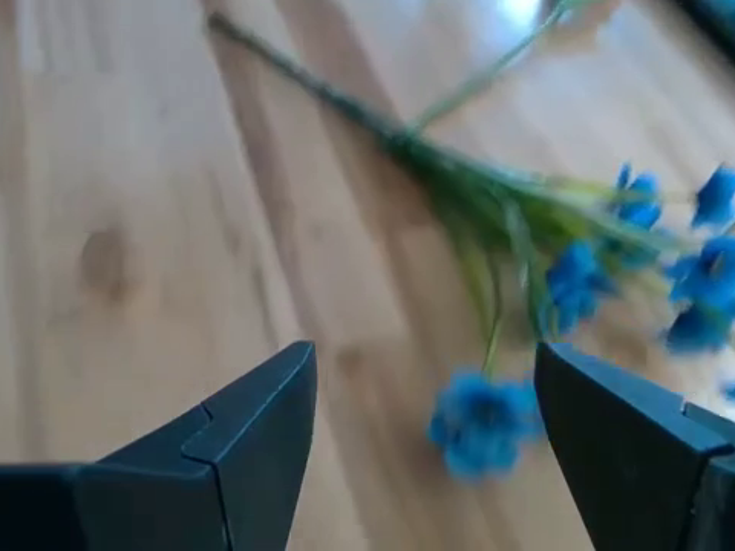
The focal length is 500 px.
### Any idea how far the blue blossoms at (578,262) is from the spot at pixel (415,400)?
~0.090 meters

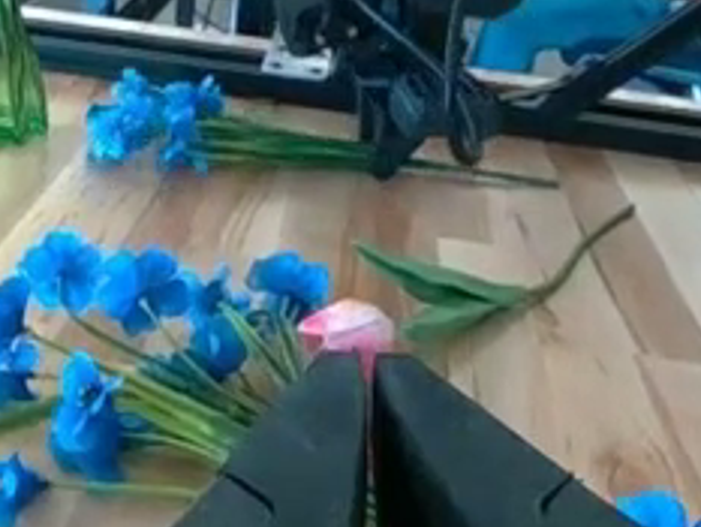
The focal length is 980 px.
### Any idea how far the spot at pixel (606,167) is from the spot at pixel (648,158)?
~0.053 meters

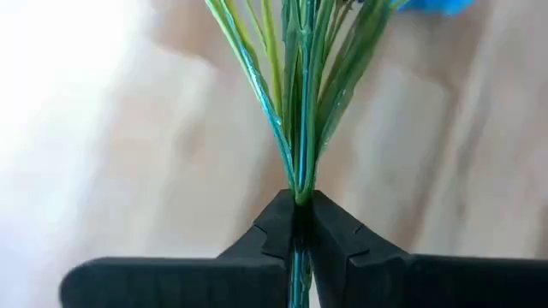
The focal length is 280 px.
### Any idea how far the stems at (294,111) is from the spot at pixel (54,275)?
~0.149 meters

